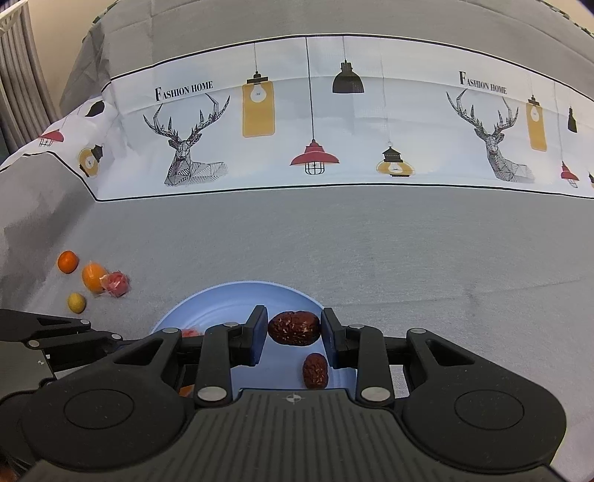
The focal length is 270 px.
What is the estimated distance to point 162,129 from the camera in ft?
1.660

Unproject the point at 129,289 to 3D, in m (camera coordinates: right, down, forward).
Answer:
(-0.214, 0.053, 0.317)

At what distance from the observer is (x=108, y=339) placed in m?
0.145

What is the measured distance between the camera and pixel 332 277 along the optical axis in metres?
0.307

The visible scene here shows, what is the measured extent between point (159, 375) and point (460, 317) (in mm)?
286

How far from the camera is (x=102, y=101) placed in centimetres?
48.0

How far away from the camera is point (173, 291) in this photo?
1.019ft

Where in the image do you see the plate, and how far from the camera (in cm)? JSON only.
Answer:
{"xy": [222, 300], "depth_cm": 27.8}

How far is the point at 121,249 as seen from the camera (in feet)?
1.204

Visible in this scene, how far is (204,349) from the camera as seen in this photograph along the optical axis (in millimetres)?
78

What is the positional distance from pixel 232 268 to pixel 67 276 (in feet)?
0.952

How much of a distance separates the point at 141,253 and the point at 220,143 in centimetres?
25.6

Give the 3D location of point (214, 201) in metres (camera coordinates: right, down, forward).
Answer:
(-0.124, -0.074, 0.424)

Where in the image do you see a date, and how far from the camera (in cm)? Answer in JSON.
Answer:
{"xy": [294, 329], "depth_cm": 12.9}

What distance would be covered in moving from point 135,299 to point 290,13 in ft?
1.803

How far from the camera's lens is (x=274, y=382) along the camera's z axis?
226 millimetres

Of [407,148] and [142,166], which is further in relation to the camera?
[142,166]

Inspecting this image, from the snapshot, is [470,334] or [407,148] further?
[407,148]

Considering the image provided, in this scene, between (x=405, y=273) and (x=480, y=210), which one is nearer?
(x=405, y=273)
